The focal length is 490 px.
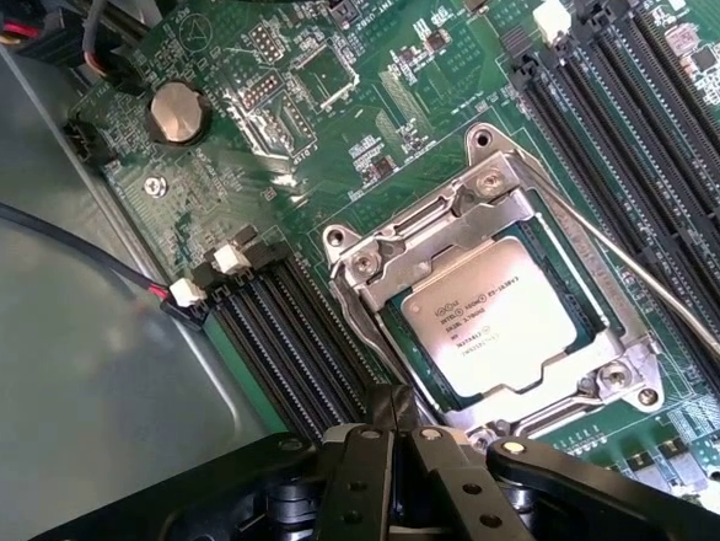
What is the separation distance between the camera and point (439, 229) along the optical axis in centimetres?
14.9

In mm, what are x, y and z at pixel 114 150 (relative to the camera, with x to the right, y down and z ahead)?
(-91, -44, 176)

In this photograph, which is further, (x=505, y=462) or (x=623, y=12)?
(x=623, y=12)

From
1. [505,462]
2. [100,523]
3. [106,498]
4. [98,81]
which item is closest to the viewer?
[100,523]

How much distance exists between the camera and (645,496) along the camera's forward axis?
0.081 metres

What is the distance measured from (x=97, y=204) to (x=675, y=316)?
0.192 meters

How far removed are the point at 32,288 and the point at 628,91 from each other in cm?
17.4

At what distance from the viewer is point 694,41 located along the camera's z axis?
0.132 metres

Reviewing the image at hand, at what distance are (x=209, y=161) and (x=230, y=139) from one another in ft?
0.036

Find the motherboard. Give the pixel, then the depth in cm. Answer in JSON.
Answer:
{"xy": [365, 129], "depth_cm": 15.6}

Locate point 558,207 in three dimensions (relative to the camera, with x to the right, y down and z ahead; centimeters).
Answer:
(5.9, -1.9, 14.3)

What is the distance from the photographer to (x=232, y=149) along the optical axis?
166 mm

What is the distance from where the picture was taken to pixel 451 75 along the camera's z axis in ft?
0.484

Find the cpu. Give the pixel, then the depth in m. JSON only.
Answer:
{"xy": [500, 320], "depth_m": 0.148}

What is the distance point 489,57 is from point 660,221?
0.226 feet

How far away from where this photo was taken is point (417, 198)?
15.6cm

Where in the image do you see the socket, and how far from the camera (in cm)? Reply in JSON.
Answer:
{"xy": [365, 264], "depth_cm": 15.7}

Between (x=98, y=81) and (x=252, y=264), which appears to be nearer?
(x=252, y=264)

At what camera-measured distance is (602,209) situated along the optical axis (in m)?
0.141

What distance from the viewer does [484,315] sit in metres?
0.149
